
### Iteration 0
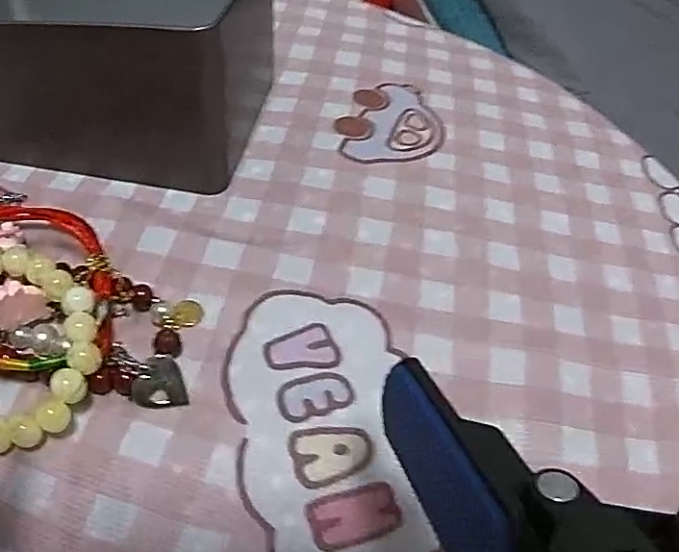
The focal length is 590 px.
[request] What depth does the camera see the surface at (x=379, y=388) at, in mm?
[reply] 169 mm
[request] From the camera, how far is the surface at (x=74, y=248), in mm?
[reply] 191 mm
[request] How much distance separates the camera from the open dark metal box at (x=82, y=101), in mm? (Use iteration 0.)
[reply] 190 mm

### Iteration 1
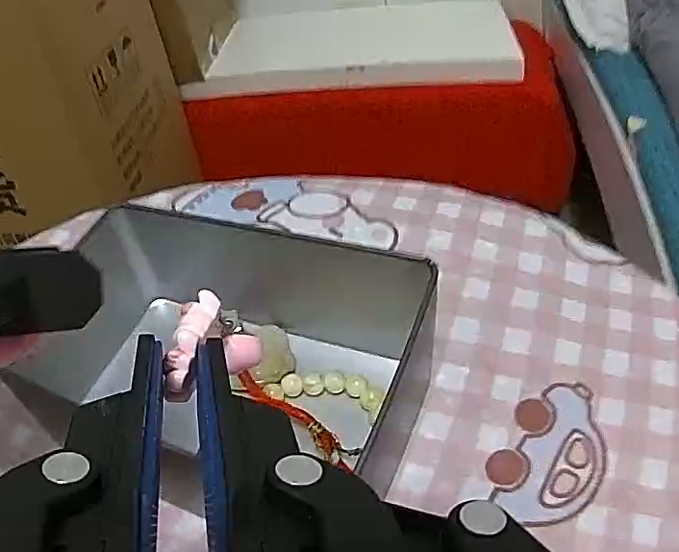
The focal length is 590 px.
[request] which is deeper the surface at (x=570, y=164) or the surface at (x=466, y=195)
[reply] the surface at (x=570, y=164)
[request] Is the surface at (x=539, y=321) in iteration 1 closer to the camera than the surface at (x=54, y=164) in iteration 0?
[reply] no
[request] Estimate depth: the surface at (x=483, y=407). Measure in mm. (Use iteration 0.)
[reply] 168 mm

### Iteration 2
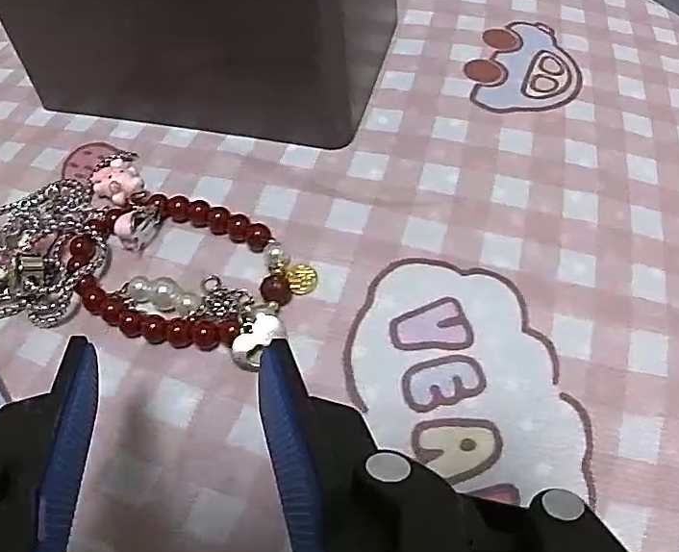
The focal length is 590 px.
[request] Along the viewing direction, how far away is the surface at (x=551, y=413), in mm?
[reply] 143 mm
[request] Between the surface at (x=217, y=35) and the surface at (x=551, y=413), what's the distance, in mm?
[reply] 146 mm
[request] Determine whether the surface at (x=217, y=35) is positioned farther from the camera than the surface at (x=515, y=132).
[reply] no
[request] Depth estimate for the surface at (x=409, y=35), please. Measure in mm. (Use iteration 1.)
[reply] 1140 mm
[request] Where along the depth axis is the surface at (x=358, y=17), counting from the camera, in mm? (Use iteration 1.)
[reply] 1229 mm
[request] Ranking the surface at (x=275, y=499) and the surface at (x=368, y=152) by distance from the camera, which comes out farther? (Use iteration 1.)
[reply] the surface at (x=368, y=152)
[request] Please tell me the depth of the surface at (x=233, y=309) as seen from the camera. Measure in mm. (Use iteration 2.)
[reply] 164 mm
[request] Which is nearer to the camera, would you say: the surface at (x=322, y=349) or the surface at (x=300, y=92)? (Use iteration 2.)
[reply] the surface at (x=322, y=349)
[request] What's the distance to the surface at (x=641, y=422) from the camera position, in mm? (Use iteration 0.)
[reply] 168 mm
